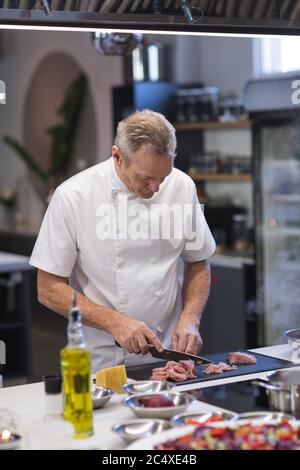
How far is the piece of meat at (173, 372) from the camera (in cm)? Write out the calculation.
Opposite edges: (152, 372), (196, 370)
Real size: about 14.3 cm
Size in the image = sqrt((196 - 152)^2 + (372 - 370)^2) = 44 px
Focal length: about 890 px
Distance from the camera = focal length * real size / size in the image = 890 * 14.3 / 44 = 289.2 cm
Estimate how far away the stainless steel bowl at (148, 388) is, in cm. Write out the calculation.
Opposite edges: (123, 388), (174, 384)
Real size: about 15.3 cm
Size in the image = sqrt((174 - 123)^2 + (388 - 384)^2) = 51 px
Distance from the camera = focal length * real size / size in the image = 890 * 15.3 / 51 = 267.0 cm
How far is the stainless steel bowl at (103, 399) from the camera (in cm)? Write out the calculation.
Opposite edges: (100, 387), (100, 409)
Real size: about 6.2 cm
Size in the image = 409 - 387 = 22 px
Distance from the camera = focal length * real size / size in the image = 890 * 6.2 / 22 = 250.8 cm
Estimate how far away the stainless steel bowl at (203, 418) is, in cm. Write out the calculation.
Opposite edges: (171, 420), (235, 416)
Real size: about 16.8 cm
Size in the image = sqrt((235 - 171)^2 + (420 - 416)^2) = 64 px
Distance from the camera = focal length * real size / size in the image = 890 * 16.8 / 64 = 233.6 cm
